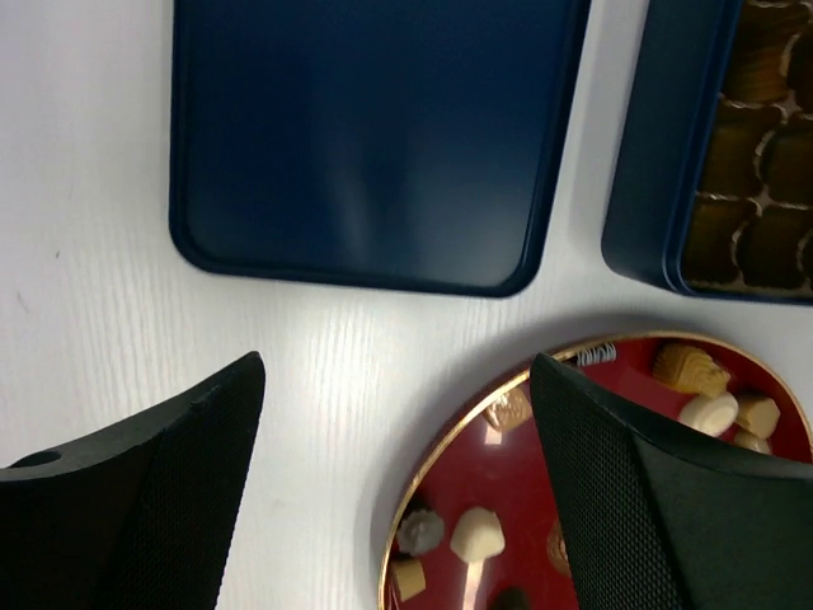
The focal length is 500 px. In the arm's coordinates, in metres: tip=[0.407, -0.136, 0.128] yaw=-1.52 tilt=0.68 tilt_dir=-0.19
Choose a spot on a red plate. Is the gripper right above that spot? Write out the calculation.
Red plate: pixel (475, 467)
Going straight down, the gripper lands at: (355, 293)
Offset right in the image ≈ 0.071 m
Offset up in the image ≈ -0.109 m
Image right, in the arm's axes = (cos(yaw), sin(yaw)) = (cos(-1.52), sin(-1.52)) = (0.051, -0.999)
Image up, in the arm's axes = (-sin(yaw), cos(yaw)) = (0.999, 0.051)
Move = offset right × image right + offset up × image up = 0.071 × (0.051, -0.999) + (-0.109) × (0.999, 0.051) = (-0.105, -0.076) m
Target = tip + move = (0.407, -0.136) + (-0.105, -0.076) = (0.302, -0.212) m
Length of the move = √((-0.105)² + (-0.076)²) = 0.130 m
Lined up (within 0.02 m)? 0.130 ≥ 0.02, so no
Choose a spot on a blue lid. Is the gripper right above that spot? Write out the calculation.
Blue lid: pixel (365, 142)
Going straight down, the gripper lands at: (355, 293)
Offset right in the image ≈ 0.006 m
Offset up in the image ≈ 0.076 m
Image right, in the arm's axes = (cos(yaw), sin(yaw)) = (cos(-1.52), sin(-1.52)) = (0.051, -0.999)
Image up, in the arm's axes = (-sin(yaw), cos(yaw)) = (0.999, 0.051)
Move = offset right × image right + offset up × image up = 0.006 × (0.051, -0.999) + 0.076 × (0.999, 0.051) = (0.076, -0.002) m
Target = tip + move = (0.407, -0.136) + (0.076, -0.002) = (0.483, -0.138) m
Length of the move = √(0.076² + (-0.002)²) = 0.076 m
Lined up (within 0.02 m)? 0.076 ≥ 0.02, so no
